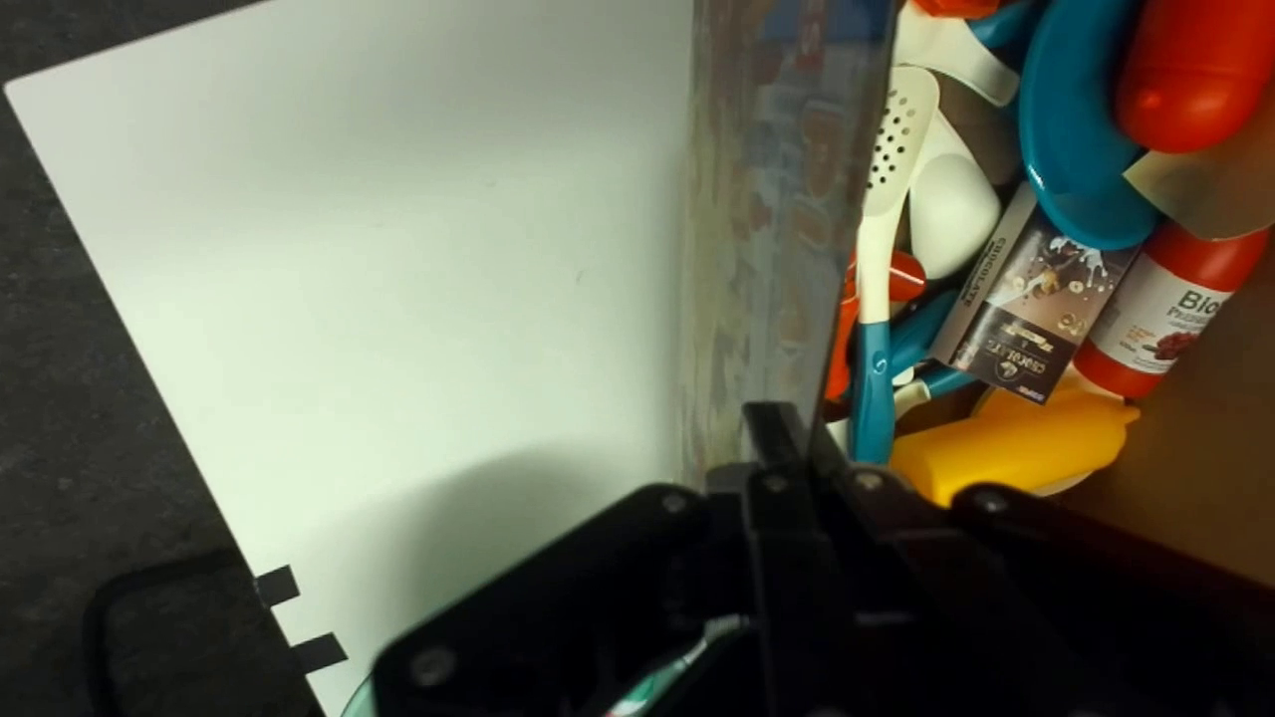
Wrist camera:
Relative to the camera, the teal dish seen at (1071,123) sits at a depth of 0.251 meters.
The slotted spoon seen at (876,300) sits 0.279 meters from the camera.
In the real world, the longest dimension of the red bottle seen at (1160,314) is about 0.065 meters.
